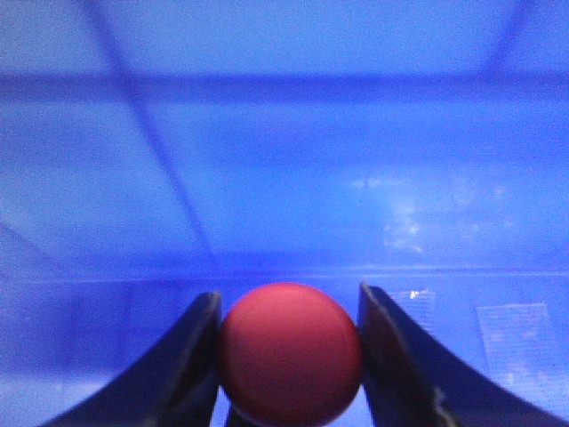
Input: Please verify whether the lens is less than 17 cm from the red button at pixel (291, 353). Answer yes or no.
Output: Yes.
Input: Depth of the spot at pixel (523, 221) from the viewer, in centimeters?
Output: 16.2 cm.
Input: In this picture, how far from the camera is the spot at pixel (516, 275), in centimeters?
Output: 20.2 cm.
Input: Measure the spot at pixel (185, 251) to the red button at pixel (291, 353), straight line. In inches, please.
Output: 3.3 in.
